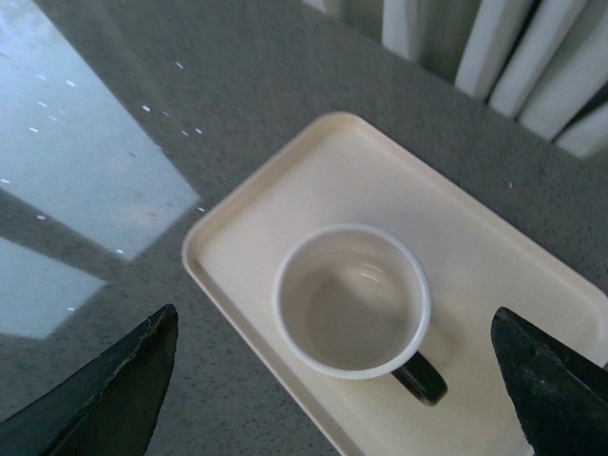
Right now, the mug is 25.2 centimetres from the gripper tips.
